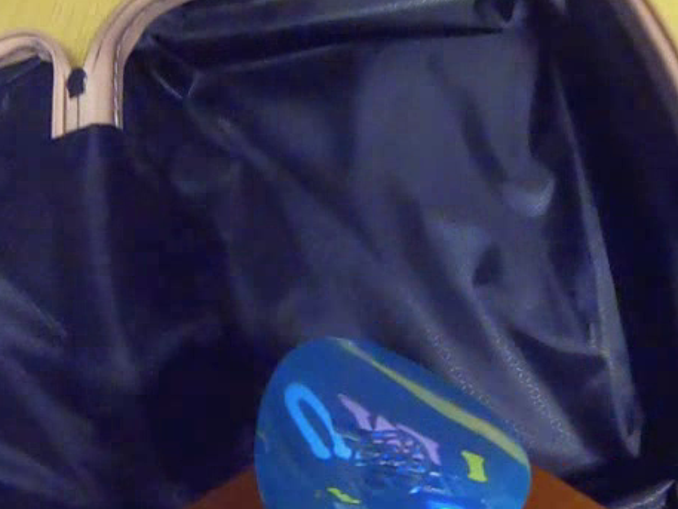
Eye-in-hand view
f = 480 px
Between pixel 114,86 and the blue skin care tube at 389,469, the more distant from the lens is pixel 114,86.
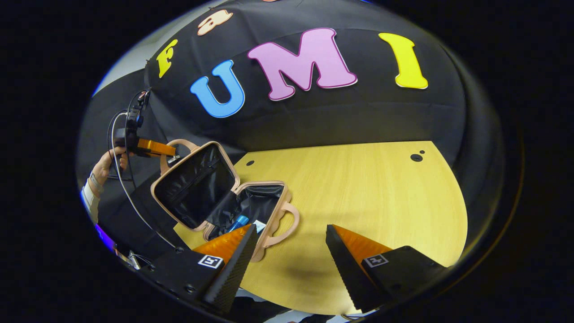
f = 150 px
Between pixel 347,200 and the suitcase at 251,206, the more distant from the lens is the suitcase at 251,206.
